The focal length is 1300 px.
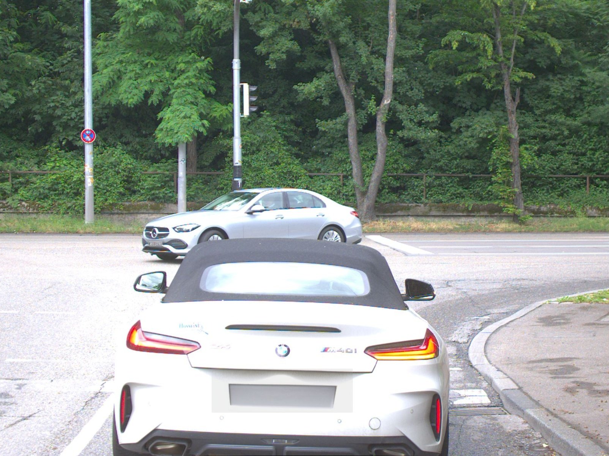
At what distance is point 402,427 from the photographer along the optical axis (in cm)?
644

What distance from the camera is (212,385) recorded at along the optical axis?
6.44 m

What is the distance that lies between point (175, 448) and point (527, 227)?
3240cm

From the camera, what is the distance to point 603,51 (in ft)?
148

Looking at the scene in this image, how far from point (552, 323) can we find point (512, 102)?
25811 mm

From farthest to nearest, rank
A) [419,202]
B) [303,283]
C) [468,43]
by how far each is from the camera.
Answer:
[419,202] > [468,43] > [303,283]

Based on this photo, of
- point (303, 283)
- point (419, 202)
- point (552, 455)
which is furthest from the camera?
point (419, 202)

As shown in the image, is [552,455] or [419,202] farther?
[419,202]

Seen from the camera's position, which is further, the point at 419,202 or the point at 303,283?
the point at 419,202

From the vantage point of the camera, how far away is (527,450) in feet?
27.4

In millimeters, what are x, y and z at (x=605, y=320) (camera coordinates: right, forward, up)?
(3480, 15094, -1070)

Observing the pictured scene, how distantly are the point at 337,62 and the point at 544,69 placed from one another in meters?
7.99

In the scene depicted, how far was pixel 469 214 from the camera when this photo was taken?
39225 millimetres

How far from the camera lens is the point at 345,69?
127ft

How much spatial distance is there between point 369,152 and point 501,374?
1094 inches

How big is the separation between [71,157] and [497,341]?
2823cm

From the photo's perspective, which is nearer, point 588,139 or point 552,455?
point 552,455

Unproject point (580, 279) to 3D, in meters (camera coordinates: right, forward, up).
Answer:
(4.54, 21.47, -0.84)

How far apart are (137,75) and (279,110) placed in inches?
203

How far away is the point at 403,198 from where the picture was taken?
130ft

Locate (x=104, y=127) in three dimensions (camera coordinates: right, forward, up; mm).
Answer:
(-5765, 37606, 2891)

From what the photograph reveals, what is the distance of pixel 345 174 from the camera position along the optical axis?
39.7m

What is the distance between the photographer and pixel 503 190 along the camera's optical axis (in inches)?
1576
